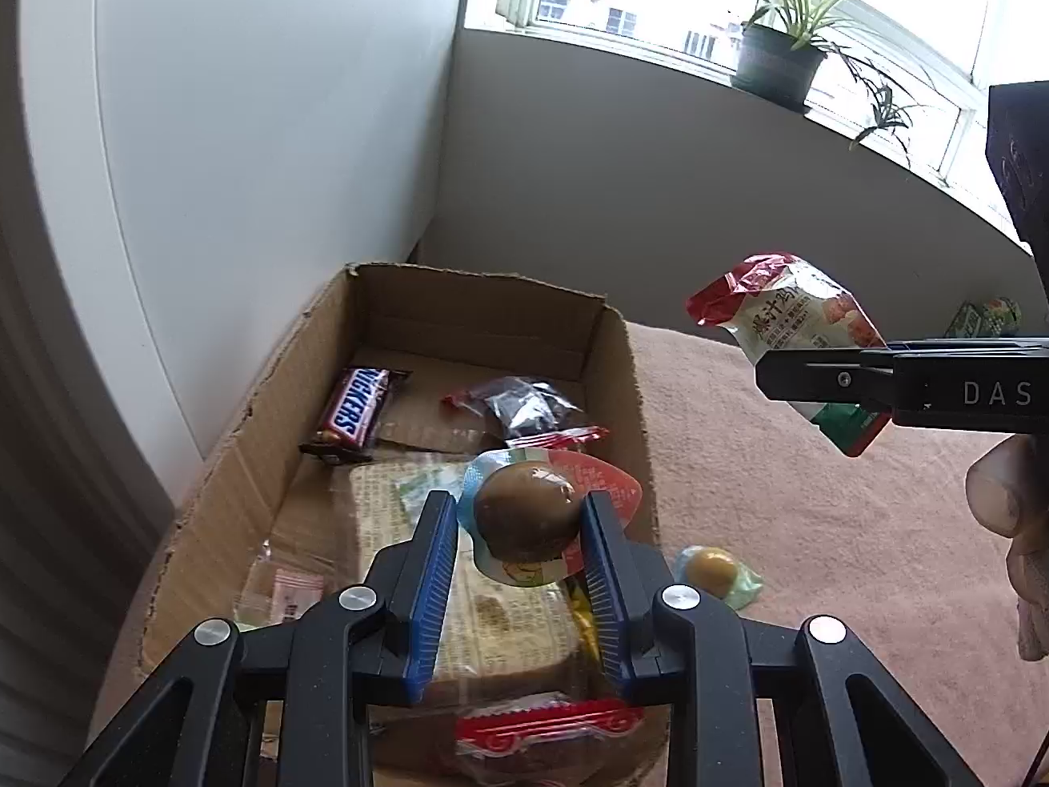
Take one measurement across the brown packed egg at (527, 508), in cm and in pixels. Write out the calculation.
Real size: about 2.4 cm
Endpoints: (527, 461), (527, 562)
Apparent size = 562 - 461 = 101 px
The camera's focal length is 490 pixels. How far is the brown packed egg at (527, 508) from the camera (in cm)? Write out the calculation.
Distance from the camera = focal length * real size / apparent size = 490 * 2.4 / 101 = 11.6 cm
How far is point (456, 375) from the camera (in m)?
0.30
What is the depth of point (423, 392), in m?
0.29
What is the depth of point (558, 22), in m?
1.15
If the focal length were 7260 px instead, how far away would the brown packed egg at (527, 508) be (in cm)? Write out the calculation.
Distance from the camera = focal length * real size / apparent size = 7260 * 2.4 / 101 = 172.5 cm
